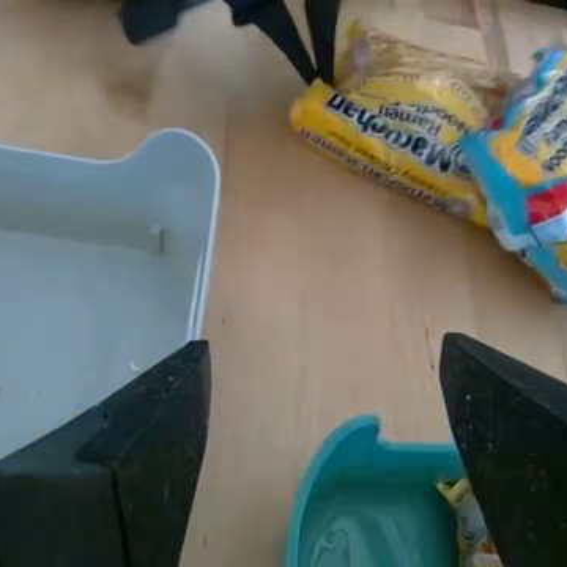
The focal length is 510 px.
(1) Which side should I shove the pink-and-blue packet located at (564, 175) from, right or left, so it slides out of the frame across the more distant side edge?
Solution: right
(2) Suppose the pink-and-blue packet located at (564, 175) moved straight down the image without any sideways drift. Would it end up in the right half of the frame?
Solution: yes
